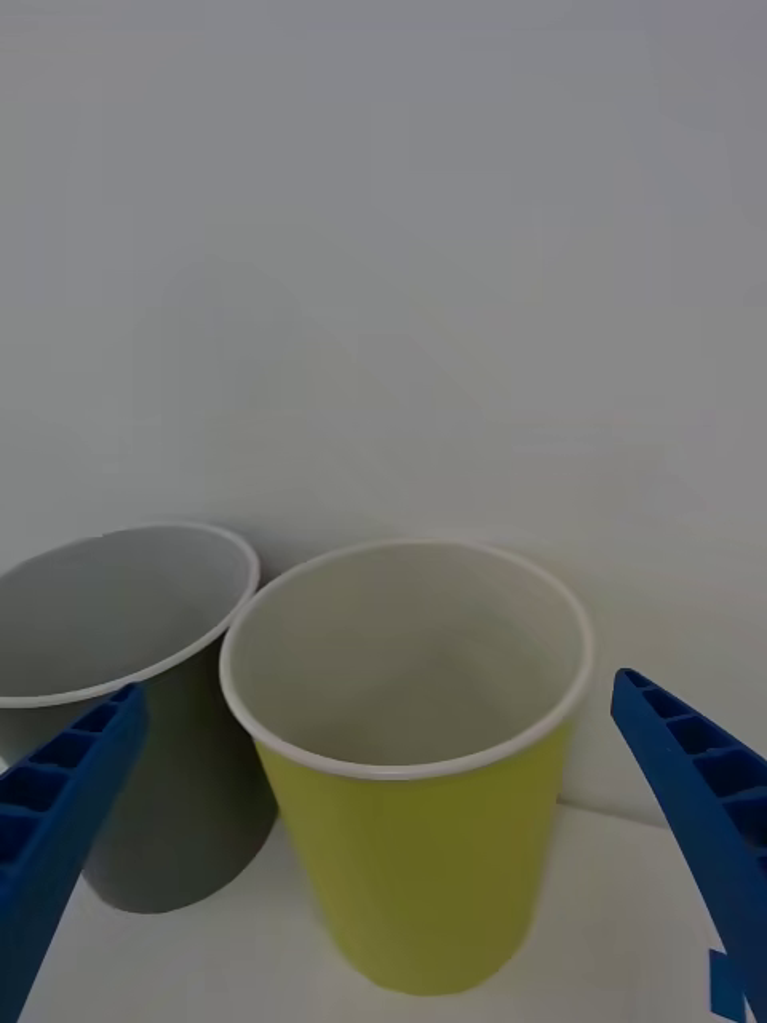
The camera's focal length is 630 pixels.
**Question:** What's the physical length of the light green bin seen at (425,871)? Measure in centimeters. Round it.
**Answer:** 27 cm.

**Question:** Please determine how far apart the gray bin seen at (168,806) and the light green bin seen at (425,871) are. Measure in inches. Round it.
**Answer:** 7 in.

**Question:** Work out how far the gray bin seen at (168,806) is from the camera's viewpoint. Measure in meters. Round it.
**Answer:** 0.40 m.

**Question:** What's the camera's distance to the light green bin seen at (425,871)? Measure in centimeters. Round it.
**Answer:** 31 cm.

